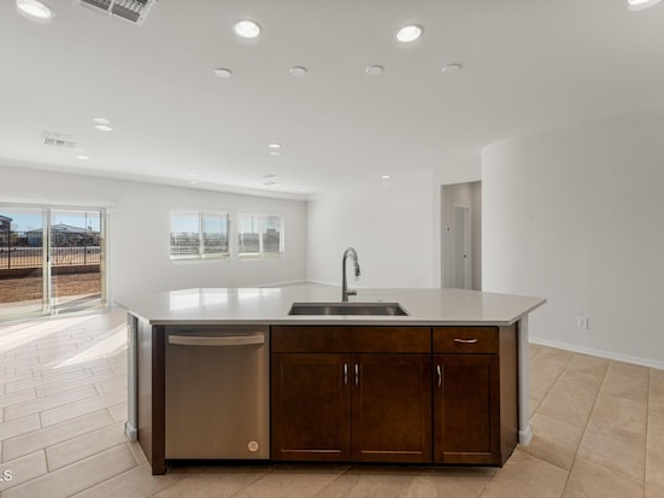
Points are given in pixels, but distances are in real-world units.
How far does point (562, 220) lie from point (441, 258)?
254cm

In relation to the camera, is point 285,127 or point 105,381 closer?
point 105,381

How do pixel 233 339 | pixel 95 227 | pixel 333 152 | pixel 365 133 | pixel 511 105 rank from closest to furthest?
pixel 233 339 → pixel 511 105 → pixel 365 133 → pixel 333 152 → pixel 95 227

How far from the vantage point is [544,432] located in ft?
7.73

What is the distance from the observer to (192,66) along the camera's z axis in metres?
2.41

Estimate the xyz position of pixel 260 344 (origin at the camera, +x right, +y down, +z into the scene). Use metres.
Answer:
(-0.40, 0.53, 1.82)

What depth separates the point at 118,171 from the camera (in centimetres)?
592

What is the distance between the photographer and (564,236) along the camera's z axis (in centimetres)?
407

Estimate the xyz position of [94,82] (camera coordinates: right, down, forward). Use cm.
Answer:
(-194, -136, 259)

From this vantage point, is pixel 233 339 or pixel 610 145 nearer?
pixel 233 339

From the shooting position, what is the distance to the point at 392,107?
330cm

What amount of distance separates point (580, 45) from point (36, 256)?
7.42m

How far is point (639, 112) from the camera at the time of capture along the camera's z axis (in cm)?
357

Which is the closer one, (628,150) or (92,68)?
(92,68)

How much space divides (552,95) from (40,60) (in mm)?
4186

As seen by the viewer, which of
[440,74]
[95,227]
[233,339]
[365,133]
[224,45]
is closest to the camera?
[233,339]

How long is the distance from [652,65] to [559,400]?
8.82 feet

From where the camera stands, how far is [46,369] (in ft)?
10.7

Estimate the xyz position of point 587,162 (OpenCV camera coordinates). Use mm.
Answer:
(2868, -981, 3891)

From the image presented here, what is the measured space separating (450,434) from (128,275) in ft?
21.2

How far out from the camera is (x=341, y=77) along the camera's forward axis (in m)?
2.65

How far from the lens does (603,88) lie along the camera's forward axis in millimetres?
3008

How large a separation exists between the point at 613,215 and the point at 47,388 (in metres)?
5.92
